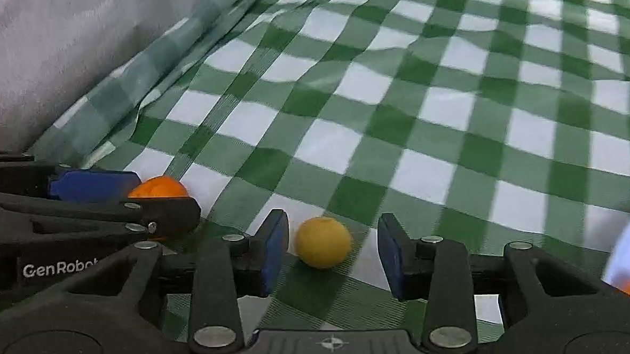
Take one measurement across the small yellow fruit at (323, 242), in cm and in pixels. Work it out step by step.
Actual span ≈ 2.7 cm
Endpoints: (323, 216), (323, 269)
Span in pixels = 269 − 216 = 53 px
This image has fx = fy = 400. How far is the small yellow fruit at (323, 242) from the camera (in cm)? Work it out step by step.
Depth = focal length × actual span / span in pixels = 400 × 2.7 / 53 = 20.4 cm
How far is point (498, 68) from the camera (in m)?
0.284
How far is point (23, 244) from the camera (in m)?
0.080
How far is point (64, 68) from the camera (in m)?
0.226
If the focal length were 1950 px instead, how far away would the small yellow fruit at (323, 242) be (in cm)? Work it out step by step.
Depth = focal length × actual span / span in pixels = 1950 × 2.7 / 53 = 99.3 cm
